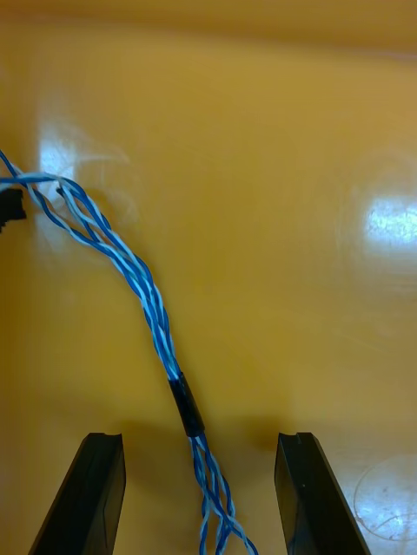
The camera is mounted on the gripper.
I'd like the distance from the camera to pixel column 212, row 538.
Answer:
About 114 millimetres
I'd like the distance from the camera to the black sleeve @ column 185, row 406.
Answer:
About 104 millimetres
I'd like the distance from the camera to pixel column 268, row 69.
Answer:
About 94 millimetres
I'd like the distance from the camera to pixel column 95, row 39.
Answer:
About 94 millimetres
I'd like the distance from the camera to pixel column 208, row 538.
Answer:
About 114 millimetres
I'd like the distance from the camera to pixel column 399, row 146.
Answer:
About 96 millimetres
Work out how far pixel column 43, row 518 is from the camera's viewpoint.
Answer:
About 116 millimetres
